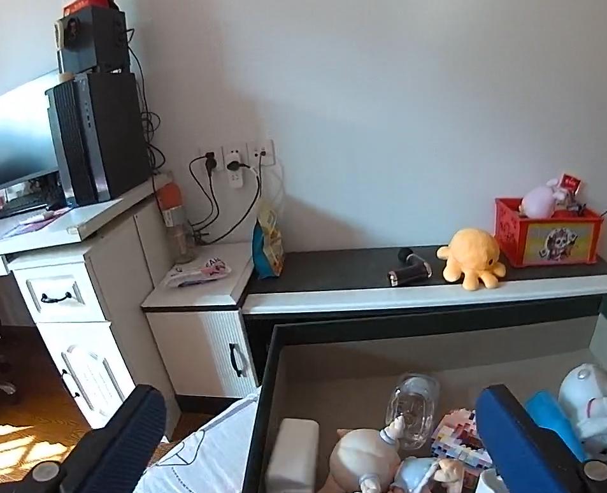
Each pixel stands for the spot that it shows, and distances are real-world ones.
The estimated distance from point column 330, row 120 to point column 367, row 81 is 0.17 meters.
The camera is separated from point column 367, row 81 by 1.14 meters.
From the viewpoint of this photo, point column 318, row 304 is 1.02 meters away.
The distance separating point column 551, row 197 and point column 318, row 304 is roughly 0.80 meters.
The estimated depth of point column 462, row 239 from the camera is 1.03 meters.
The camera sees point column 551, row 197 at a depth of 1.04 meters.
